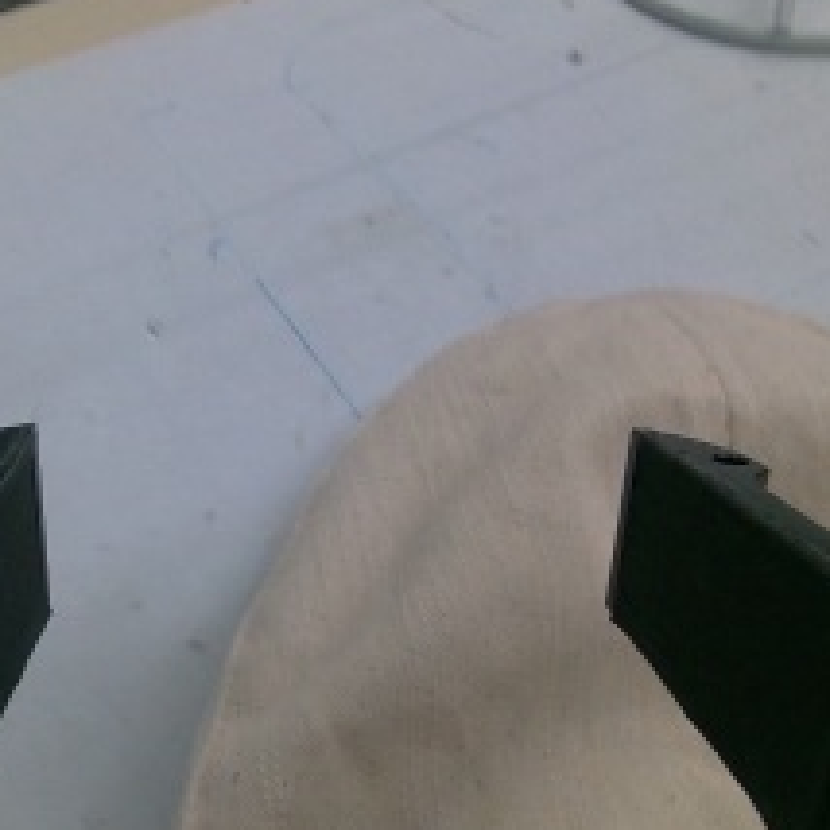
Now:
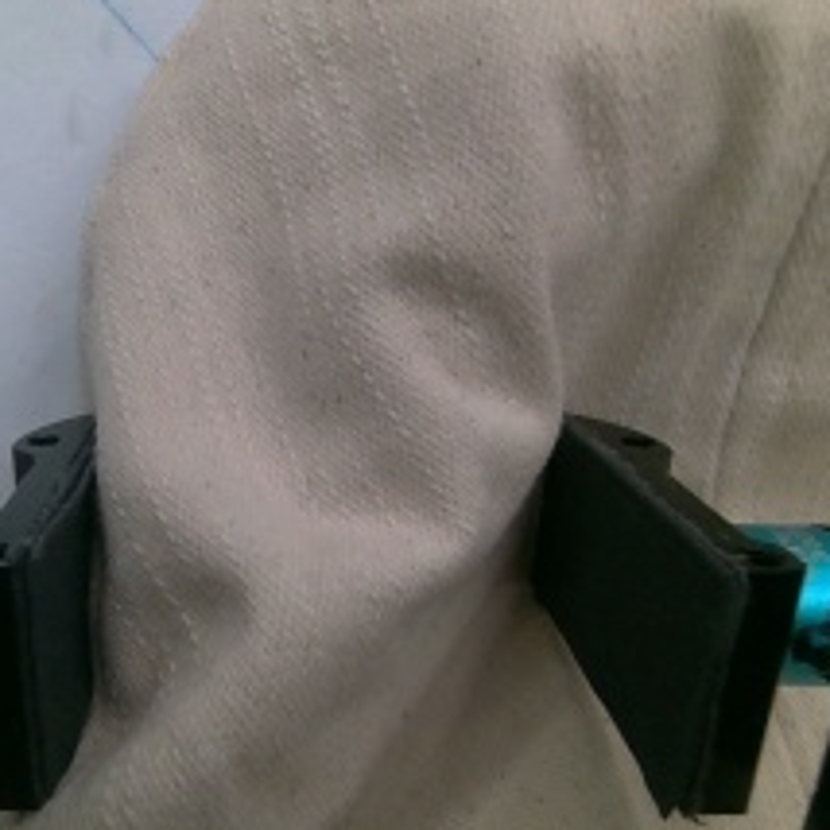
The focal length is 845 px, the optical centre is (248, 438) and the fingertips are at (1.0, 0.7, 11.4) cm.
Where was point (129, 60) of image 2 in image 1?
[339, 410]
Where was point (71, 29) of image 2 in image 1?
[307, 387]
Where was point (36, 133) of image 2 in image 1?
[276, 442]
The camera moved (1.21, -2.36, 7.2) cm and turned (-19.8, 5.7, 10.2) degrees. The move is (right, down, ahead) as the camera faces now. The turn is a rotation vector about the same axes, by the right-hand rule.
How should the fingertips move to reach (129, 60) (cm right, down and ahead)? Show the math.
Match in image 1: (339, 410)
Lens distortion: small
With the camera's turn undone = (339, 410) rotated by (19.8, -5.7, -10.2) degrees = (224, 95)
Shift in x = 224 − 129 = 95 px
Pixels from centre = 224 − 248 = -24 px
Depth = (focal length × move right − pixels from centre × move ahead) / shift = (845 × 1.21 − (-24) × 7.2) / 95 = (1022.45 − (-172.8)) / 95 = 1195.25 / 95 = 12.6 cm
Right of the camera = (x − centre x) × depth / focal length = (129 − 248) × 12.6 / 845 = -1.8 cm
Down from the camera = (y − centre y) × depth / focal length = (60 − 438) × 12.6 / 845 = -5.6 cm
Offset = (right, down, depth) − fingertips = (-1.8, -5.6, 12.6) − (1.0, 0.7, 11.4) = (-2.8, -6.3, 1.2) cm
If I closed now, would that point be between the fingertips? no
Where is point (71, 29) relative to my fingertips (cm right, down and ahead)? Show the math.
Match in image 1: (307, 387)
Lens distortion: small
With the camera's turn undone = (307, 387) rotated by (19.8, -5.7, -10.2) degrees = (185, 74)
Shift in x = 185 − 71 = 114 px
Pixels from centre = 185 − 248 = -63 px
Depth = (focal length × move right − pixels from centre × move ahead) / shift = (845 × 1.21 − (-63) × 7.2) / 114 = (1022.45 − (-453.6)) / 114 = 1476.05 / 114 = 12.9 cm
Right of the camera = (x − centre x) × depth / focal length = (71 − 248) × 12.9 / 845 = -2.7 cm
Down from the camera = (y − centre y) × depth / focal length = (29 − 438) × 12.9 / 845 = -6.2 cm
Offset = (right, down, depth) − fingertips = (-2.7, -6.2, 12.9) − (1.0, 0.7, 11.4) = (-3.7, -6.9, 1.5) cm
If I closed now, would that point be between the fingertips? no
